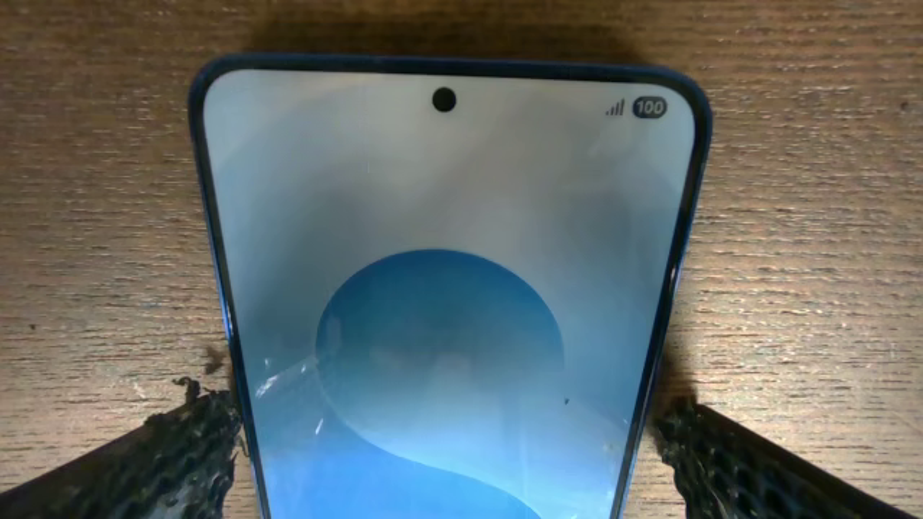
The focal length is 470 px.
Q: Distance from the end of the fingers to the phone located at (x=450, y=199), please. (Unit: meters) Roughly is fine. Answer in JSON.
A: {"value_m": 0.05}
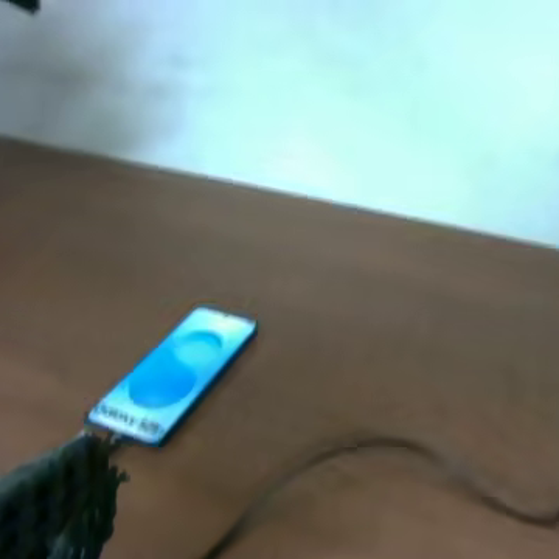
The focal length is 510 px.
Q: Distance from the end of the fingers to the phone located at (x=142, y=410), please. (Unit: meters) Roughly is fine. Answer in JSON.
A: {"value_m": 0.36}
